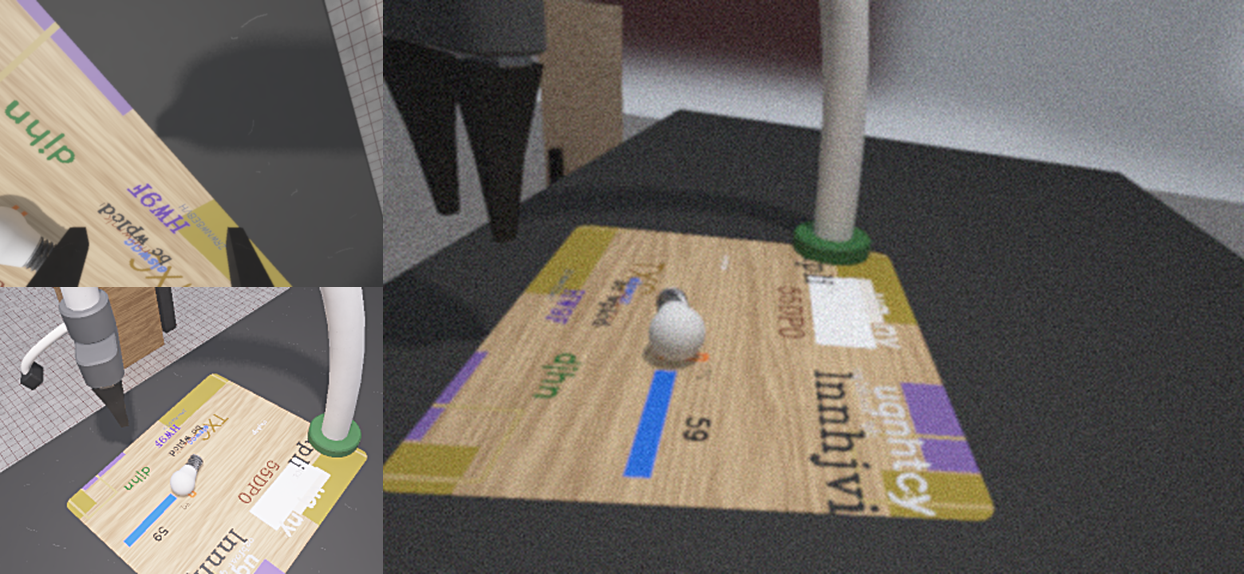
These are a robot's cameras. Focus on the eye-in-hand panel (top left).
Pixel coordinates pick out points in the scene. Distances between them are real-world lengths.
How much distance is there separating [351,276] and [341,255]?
0.034m

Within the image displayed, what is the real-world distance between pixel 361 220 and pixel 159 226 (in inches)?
6.53

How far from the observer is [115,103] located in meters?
0.196

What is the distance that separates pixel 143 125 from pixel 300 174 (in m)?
0.121

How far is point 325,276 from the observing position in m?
0.296

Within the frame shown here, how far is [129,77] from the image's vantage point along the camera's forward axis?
0.616 ft

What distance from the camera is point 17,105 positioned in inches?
7.67

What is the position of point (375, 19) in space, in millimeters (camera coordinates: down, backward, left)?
(-373, -947, -552)

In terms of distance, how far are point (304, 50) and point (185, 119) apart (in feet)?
0.271

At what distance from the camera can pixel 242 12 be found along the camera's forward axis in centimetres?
17.0

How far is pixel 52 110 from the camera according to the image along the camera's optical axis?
0.197m

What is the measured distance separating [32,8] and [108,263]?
21.7 centimetres

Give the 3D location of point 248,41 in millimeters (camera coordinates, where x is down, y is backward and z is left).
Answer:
(-59, -179, -33)

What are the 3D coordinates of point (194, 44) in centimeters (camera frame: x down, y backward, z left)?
(-5.7, -17.9, -0.1)

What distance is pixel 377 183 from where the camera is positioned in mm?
1283

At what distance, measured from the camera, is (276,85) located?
0.193 meters

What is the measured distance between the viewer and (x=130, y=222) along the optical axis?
0.252 meters
